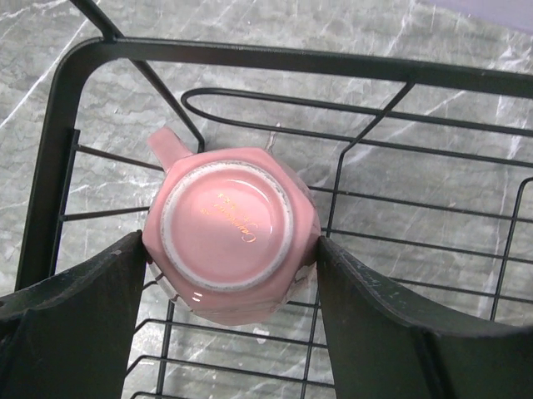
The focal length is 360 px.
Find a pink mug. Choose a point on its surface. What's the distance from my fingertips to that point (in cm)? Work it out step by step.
Where the fingertips would meet: at (234, 244), depth ≈ 14.9 cm
Pink mug: at (231, 233), depth ≈ 13.0 cm
Ahead = object depth − fingertip depth = 13.0 − 14.9 = -1.9 cm
Right of the fingertips ≈ 0.0 cm
Down from the fingertips ≈ -0.6 cm
Total distance = √(ahead² + right² + down²) = √((-1.9)² + 0.0² + (-0.6)²) = 2.0 cm
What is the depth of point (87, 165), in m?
0.275
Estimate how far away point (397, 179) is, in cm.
25.9
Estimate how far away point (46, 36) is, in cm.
27.6
